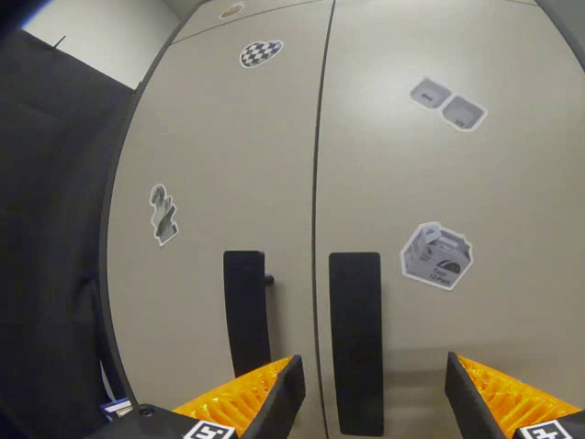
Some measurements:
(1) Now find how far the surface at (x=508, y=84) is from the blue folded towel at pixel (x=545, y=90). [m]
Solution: This image doesn't seem to have a blue folded towel in it.
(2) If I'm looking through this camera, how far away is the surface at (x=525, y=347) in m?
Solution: 0.135 meters or so.
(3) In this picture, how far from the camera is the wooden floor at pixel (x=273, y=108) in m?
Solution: There isn't a wooden floor in this view.
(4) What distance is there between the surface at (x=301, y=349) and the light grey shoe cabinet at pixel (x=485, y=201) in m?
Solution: It comes to 0.177 meters.
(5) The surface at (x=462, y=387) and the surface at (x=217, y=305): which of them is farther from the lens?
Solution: The surface at (x=217, y=305) is deeper.
